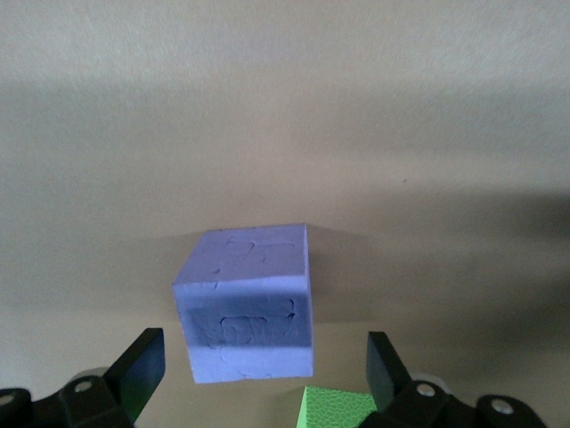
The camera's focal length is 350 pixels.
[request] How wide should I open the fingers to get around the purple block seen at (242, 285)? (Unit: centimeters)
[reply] 6.2 centimeters
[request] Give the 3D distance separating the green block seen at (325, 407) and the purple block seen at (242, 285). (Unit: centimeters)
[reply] 13.9 centimeters
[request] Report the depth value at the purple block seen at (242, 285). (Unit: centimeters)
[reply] 15.5 centimeters
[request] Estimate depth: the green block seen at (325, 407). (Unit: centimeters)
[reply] 23.8 centimeters
